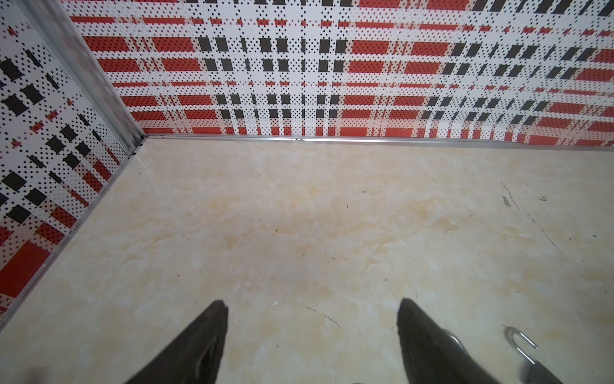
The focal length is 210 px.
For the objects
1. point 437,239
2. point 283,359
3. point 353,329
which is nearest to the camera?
point 283,359

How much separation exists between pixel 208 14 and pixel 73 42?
0.771 feet

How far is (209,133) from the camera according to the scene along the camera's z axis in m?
0.535

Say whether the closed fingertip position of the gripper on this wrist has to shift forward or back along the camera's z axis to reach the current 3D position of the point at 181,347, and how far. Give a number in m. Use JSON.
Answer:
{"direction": "back", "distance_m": 0.027}

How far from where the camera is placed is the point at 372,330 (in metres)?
0.268

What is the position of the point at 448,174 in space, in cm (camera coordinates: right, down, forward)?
(27.9, -2.9, 44.1)

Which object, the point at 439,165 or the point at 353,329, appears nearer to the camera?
the point at 353,329

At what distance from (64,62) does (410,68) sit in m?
0.631

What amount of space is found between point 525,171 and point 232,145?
0.627 meters

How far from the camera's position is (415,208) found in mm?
386

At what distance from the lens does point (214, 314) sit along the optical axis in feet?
0.278

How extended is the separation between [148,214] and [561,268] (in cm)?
65.4

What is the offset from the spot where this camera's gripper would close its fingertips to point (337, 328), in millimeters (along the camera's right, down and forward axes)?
(33, 110, 175)

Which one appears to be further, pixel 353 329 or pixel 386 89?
pixel 386 89

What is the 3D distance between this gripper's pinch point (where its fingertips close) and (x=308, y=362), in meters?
0.203

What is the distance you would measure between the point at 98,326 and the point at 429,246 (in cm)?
45.8

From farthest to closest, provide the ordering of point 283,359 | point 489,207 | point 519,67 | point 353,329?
point 519,67 > point 489,207 > point 353,329 > point 283,359

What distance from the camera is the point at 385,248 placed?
13.25 inches

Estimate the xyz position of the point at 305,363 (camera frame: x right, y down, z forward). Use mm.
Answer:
(-6, 185, 246)

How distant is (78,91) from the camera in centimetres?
40.4

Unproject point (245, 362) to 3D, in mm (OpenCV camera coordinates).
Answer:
(-75, 183, 245)

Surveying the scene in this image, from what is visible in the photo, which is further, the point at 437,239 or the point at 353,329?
the point at 437,239

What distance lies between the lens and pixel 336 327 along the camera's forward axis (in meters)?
0.269

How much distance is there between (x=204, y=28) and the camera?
378mm

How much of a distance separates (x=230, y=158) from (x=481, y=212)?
1.598ft

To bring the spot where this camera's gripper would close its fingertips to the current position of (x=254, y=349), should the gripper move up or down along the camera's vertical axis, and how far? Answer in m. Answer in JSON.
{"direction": "down", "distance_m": 0.124}

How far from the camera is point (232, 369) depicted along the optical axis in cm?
24.1
